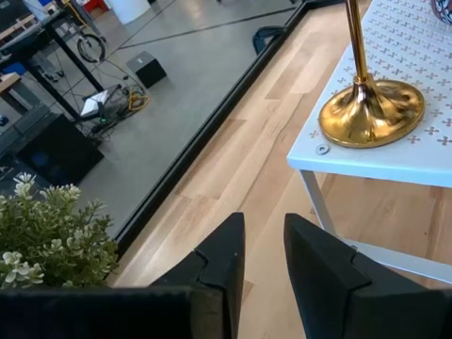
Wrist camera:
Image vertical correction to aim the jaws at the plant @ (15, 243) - Down.
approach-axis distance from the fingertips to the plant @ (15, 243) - 118 millimetres.
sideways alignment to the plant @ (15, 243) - Left 194 millimetres.
